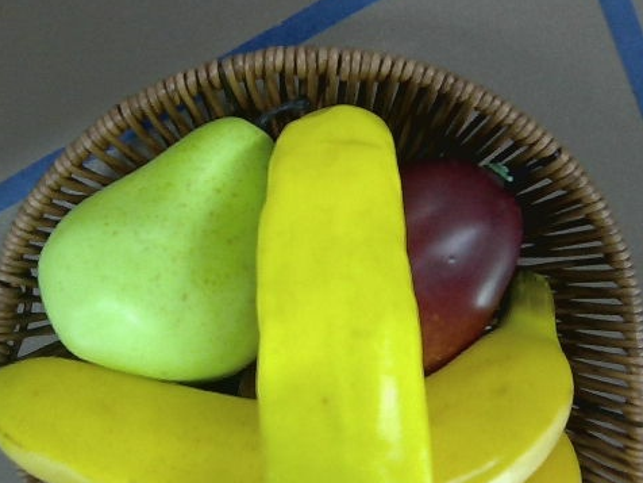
Q: what is distance of the spot at (x=620, y=440) to the camera
Give it in centimeters.
A: 22.8
Q: between the spot at (x=539, y=11) and the spot at (x=87, y=355) which is further from camera
A: spot at (x=539, y=11)
Q: Depth estimate for the spot at (x=607, y=372), please. Give it in centimeters.
A: 22.4
